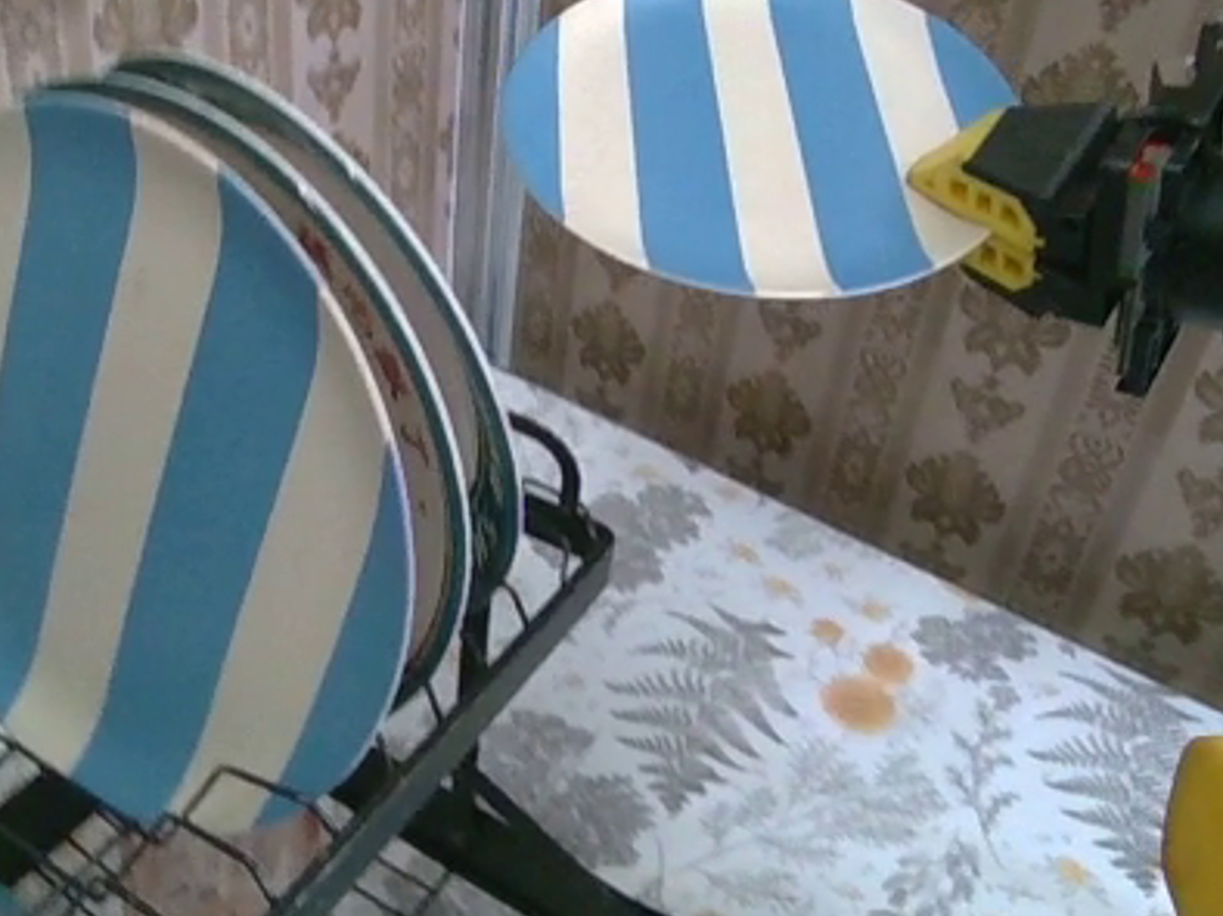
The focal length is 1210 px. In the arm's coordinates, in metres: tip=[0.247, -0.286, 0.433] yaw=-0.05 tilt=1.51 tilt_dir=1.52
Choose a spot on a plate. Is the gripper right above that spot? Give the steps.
Plate: at (138, 485)
Going straight down, the gripper lands: below the image
Error right in the image ≈ -0.098 m
Error up in the image ≈ 0.196 m
Image right, in the arm's axes = (cos(yaw), sin(yaw)) = (cos(-0.05), sin(-0.05)) = (0.999, -0.050)
Image up, in the arm's axes = (-sin(yaw), cos(yaw)) = (0.050, 0.999)
Move = error right * image right + error up * image up = -0.098 * (0.999, -0.050) + 0.196 * (0.050, 0.999) = (-0.088, 0.201) m
New position = tip + move = (0.247, -0.286) + (-0.088, 0.201) = (0.159, -0.085) m
Length of the move = sqrt((-0.088)^2 + 0.201^2) = 0.219 m
Lined up (within 0.02 m)? 0.219 >= 0.02, so no
